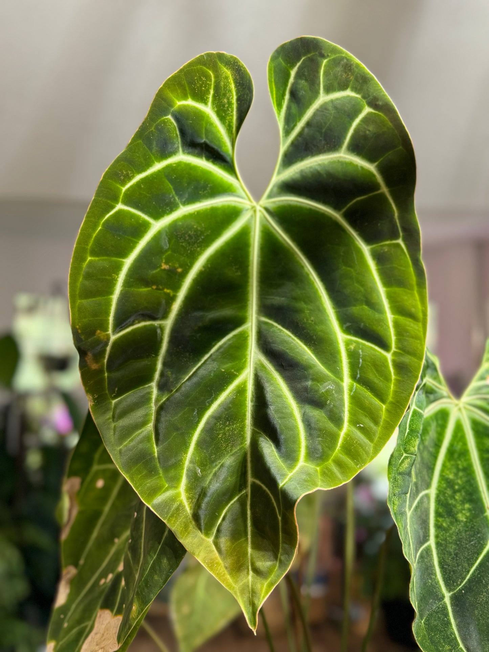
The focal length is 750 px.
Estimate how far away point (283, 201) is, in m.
0.39
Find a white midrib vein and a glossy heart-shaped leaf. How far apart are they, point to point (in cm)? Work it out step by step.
White midrib vein: pixel (249, 375), depth ≈ 36.6 cm
Glossy heart-shaped leaf: pixel (252, 302), depth ≈ 37.3 cm
Difference across the image ≈ 3.6 cm
Depth difference = 37.3 − 36.6 = 0.7 cm
Total distance = √(difference across the image² + depth difference²) = √(3.6² + 0.7²) = 3.7 cm
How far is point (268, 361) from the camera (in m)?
0.37
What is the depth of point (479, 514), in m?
0.39
